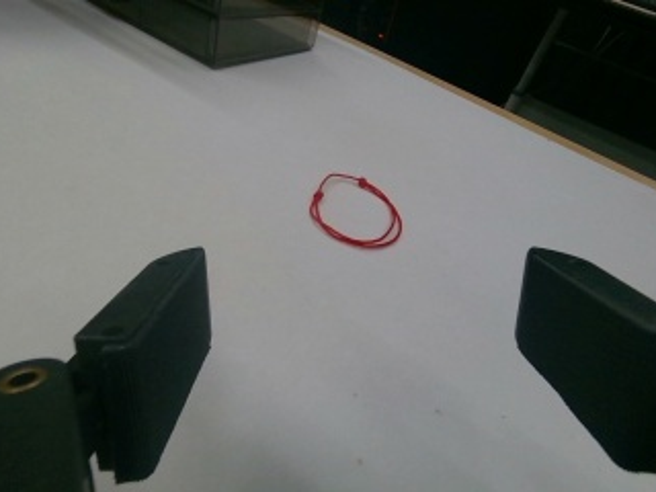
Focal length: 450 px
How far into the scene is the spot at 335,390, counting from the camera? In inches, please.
Roughly 5.9 inches.
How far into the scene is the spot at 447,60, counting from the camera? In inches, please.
Roughly 72.1 inches.
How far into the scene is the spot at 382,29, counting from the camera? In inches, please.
Roughly 77.9 inches.
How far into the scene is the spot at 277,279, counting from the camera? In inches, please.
Roughly 7.2 inches.
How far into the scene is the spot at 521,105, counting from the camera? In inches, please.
Roughly 63.5 inches.
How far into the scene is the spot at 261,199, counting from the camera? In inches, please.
Roughly 8.7 inches.
